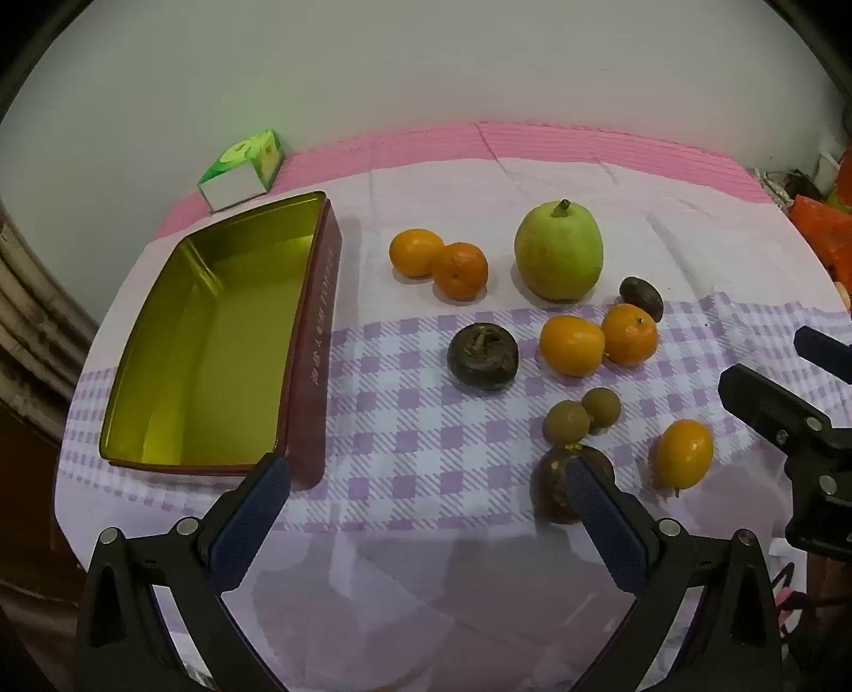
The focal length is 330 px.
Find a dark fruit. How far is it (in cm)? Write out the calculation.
Pixel: (483, 359)
Endpoints: (447, 356), (518, 356)
Size in pixels = 518 − 447 = 71 px
Real size ≈ 4.0 cm
Distance = focal length × real size / size in pixels = 330 × 4.0 / 71 = 18.6 cm
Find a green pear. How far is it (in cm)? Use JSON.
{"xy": [557, 239], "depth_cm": 17.6}
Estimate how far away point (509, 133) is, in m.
0.379
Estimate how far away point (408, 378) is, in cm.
19.7
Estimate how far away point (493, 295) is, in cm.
22.4
